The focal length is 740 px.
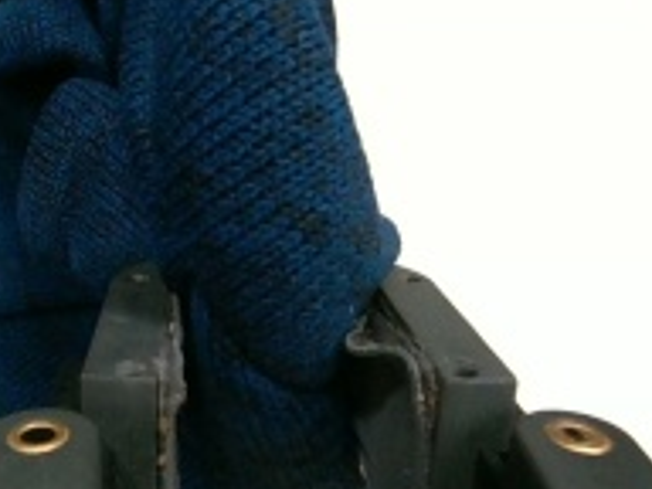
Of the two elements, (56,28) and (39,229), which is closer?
(56,28)

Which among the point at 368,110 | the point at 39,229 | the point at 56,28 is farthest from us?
the point at 368,110

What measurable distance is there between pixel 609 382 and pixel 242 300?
0.20 meters

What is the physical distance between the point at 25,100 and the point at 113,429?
81 millimetres

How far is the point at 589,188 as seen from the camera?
0.32 metres

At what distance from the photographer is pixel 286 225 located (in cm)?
9.2

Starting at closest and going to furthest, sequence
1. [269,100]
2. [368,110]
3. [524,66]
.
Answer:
[269,100]
[368,110]
[524,66]

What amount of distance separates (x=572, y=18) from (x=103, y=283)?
1.089 feet

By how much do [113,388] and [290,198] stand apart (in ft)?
0.10

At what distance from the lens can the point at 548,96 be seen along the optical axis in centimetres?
34.6

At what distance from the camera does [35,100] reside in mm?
131

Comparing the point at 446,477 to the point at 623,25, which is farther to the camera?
the point at 623,25

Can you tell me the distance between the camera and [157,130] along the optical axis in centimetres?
9.6

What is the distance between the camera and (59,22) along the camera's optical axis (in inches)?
4.55

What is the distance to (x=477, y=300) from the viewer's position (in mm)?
259

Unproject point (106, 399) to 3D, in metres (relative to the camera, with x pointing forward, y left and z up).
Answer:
(0.074, 0.023, -0.016)

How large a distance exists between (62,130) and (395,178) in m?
0.17

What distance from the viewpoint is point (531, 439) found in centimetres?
7.6

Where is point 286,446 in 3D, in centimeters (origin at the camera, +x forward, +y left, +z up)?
(10.1, 0.6, -2.8)

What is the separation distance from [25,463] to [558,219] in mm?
265

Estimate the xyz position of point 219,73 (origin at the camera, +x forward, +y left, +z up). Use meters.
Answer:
(0.089, 0.013, 0.021)

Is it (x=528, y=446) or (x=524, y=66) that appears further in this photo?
(x=524, y=66)

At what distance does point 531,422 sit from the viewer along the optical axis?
0.08 meters
